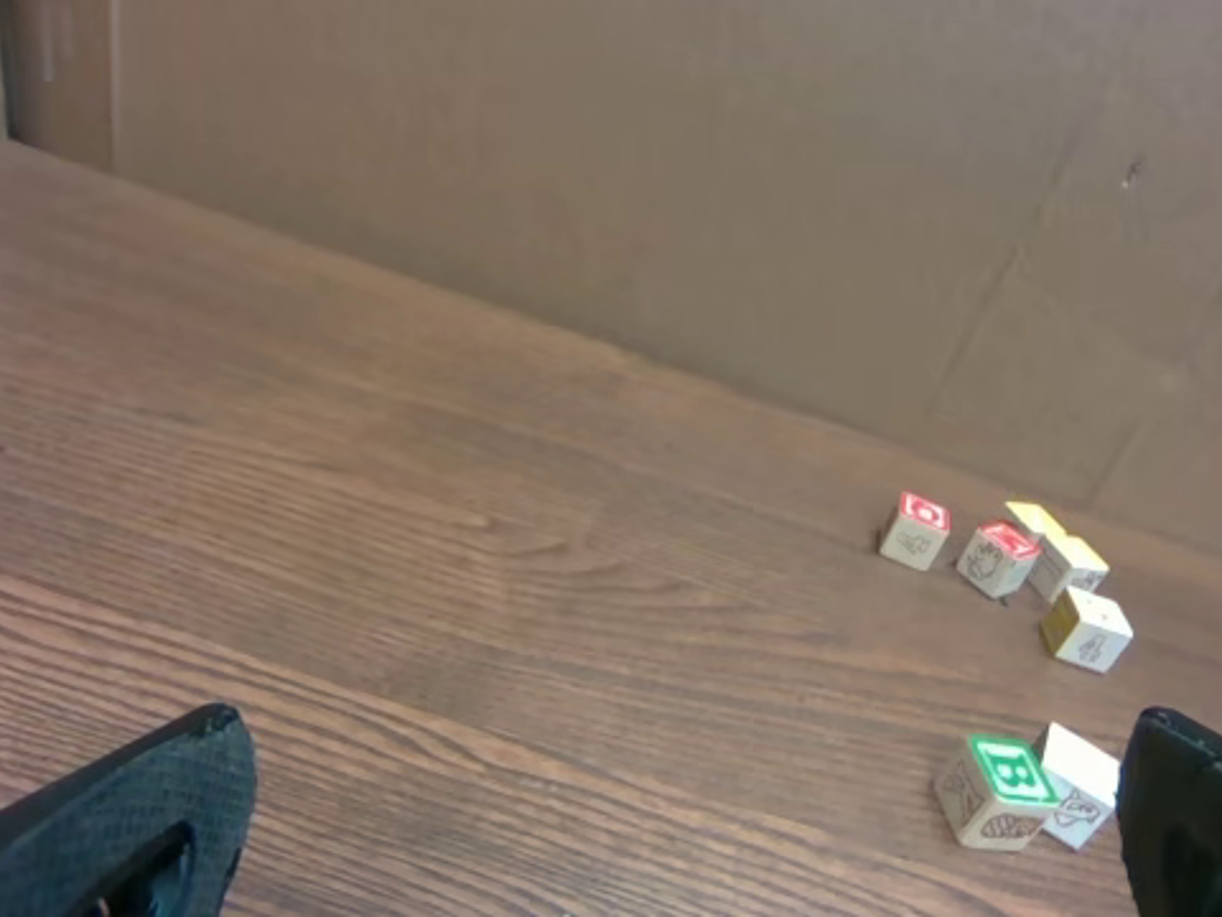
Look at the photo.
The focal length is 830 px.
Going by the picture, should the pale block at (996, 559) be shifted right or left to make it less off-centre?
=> left
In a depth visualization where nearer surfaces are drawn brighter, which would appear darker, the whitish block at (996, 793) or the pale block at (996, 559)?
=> the pale block
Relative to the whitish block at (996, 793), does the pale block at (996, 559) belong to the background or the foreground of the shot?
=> the background
